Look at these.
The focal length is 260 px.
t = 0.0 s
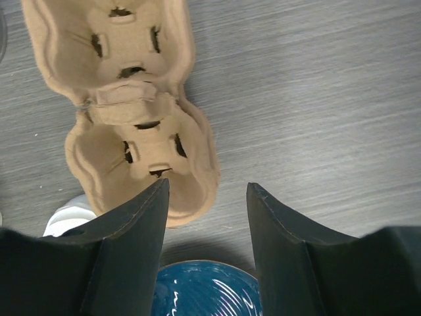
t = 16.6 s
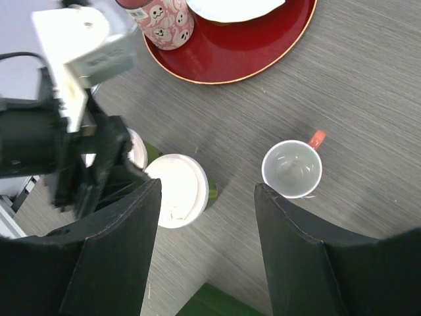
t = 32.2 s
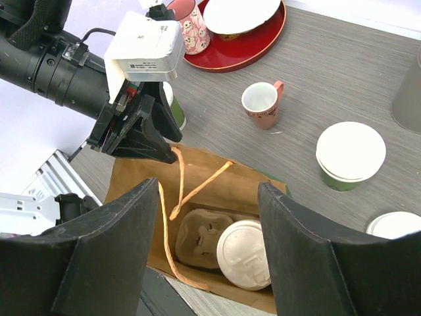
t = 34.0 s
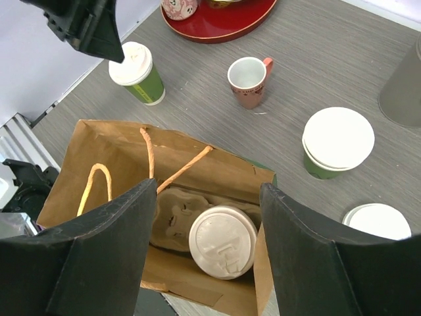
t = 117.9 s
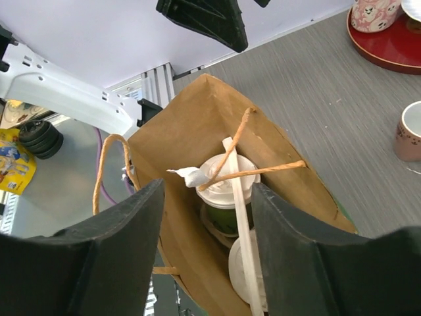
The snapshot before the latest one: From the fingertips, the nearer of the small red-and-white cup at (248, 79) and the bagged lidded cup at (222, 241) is the bagged lidded cup.
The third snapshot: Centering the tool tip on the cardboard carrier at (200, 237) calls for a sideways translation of 0.017 metres left.
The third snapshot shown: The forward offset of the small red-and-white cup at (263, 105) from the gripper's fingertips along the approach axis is 0.323 metres.
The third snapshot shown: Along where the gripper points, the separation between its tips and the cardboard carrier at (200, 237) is 0.105 metres.
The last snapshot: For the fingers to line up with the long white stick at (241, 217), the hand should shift 0.035 metres right.
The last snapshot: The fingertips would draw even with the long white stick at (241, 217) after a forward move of 0.051 metres.
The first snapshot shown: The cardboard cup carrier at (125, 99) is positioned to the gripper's left.
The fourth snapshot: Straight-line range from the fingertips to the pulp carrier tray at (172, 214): 0.334 metres.
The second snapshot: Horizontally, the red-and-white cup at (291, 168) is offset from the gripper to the right.
